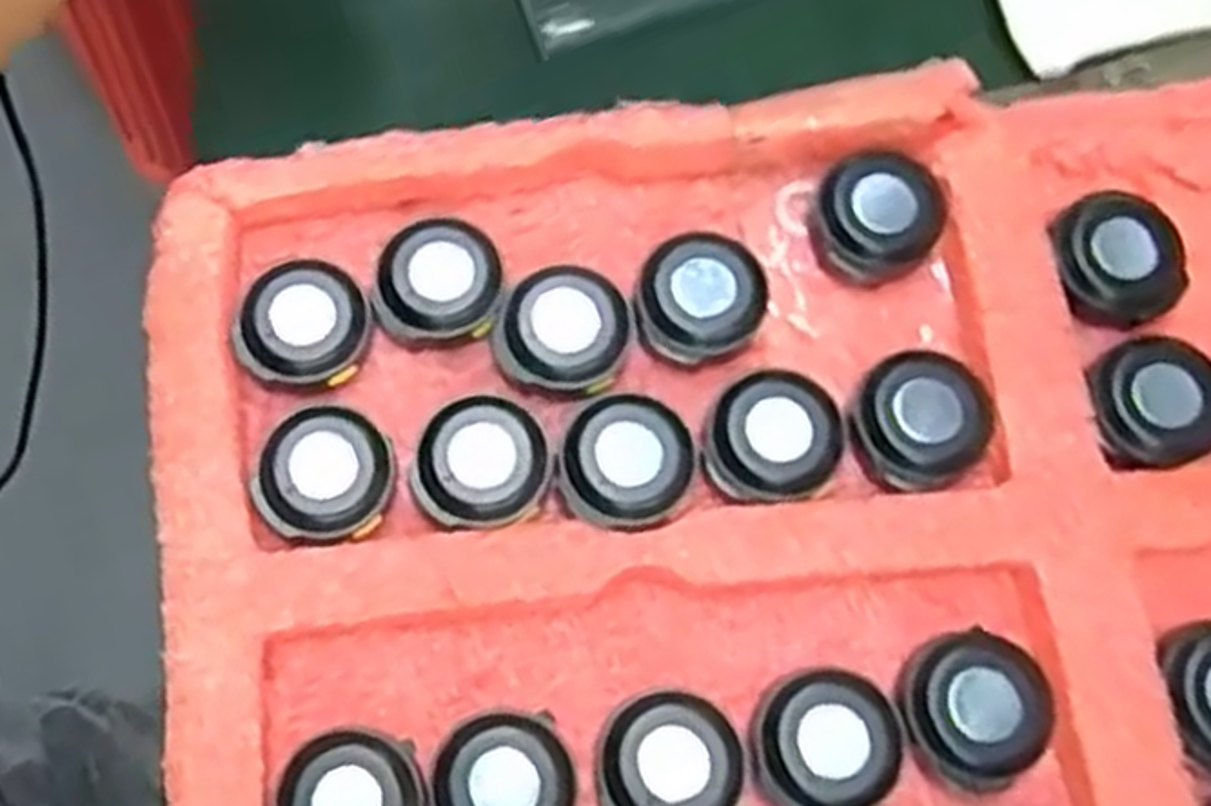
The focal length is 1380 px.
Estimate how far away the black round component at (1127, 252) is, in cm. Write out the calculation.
Opposite edges: (1119, 192), (1119, 329)
True size ≈ 3.1 cm
Size in the image = 329 - 192 = 137 px
Depth = focal length × true size / size in the image = 1380 × 3.1 / 137 = 31.2 cm
